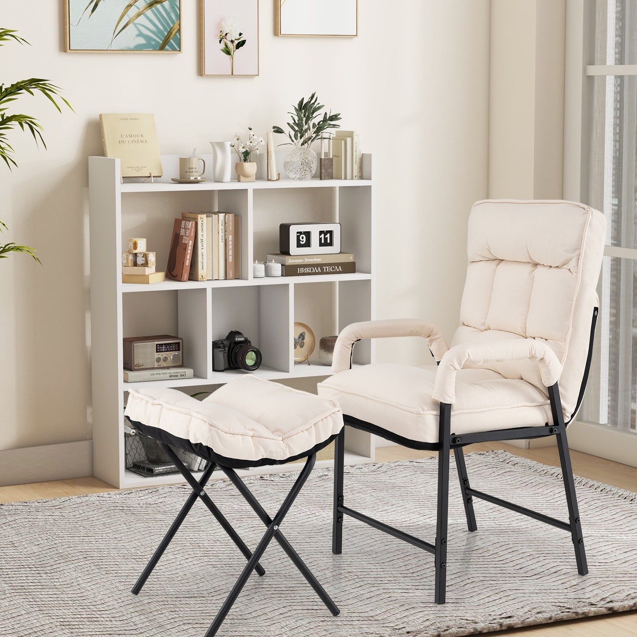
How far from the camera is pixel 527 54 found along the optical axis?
7.80 m

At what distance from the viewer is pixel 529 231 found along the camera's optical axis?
544 cm

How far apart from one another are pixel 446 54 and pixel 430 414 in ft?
12.0

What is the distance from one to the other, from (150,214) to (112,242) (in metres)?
0.63

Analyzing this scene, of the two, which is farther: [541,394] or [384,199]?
[384,199]

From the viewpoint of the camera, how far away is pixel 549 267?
5363mm

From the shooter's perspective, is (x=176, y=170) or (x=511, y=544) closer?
(x=511, y=544)

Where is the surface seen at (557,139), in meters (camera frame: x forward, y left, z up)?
(7.82, -1.05, 0.79)

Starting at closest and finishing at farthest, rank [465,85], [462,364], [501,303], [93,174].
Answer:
[462,364], [501,303], [93,174], [465,85]

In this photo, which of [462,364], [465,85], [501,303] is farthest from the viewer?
[465,85]

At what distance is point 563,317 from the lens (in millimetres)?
5219

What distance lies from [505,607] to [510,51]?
3.83 m

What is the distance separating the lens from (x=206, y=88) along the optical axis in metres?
7.30

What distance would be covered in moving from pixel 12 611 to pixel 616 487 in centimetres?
277

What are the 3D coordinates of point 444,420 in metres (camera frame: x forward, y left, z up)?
(4.74, -0.34, -0.27)

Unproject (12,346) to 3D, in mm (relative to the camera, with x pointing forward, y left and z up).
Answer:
(6870, 1180, -107)

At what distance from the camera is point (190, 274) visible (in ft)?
23.1

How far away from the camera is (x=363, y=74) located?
308 inches

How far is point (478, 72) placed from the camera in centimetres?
821

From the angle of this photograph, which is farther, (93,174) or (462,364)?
(93,174)

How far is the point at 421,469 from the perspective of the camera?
23.6 feet

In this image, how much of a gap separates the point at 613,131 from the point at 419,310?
51.1 inches

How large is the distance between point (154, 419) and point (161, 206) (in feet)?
8.99
